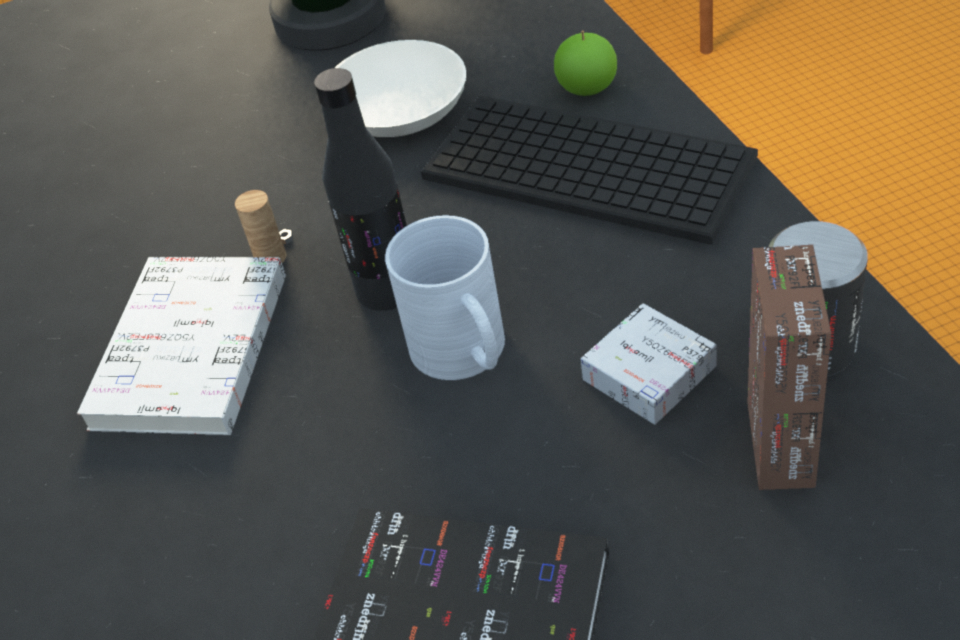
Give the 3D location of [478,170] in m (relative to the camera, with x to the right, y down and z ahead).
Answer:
(-0.001, -0.146, 1.215)

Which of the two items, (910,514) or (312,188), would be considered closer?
(910,514)

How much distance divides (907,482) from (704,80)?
185.5cm

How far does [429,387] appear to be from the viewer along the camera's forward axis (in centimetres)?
105.1

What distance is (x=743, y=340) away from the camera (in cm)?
104.0

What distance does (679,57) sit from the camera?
2.728 m

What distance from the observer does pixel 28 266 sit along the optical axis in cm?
123.1

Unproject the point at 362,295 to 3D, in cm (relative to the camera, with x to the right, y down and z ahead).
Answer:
(-10.5, -2.2, 111.7)

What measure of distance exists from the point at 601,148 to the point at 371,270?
0.280 metres

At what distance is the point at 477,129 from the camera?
1265 millimetres

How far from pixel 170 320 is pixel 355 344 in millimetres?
170

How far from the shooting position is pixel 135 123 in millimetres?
1378

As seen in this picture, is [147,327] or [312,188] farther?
[312,188]

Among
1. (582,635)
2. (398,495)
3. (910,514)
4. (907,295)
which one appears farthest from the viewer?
(907,295)

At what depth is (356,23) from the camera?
4.641 feet

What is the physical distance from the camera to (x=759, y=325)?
856mm

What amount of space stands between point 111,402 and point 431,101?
0.483 metres
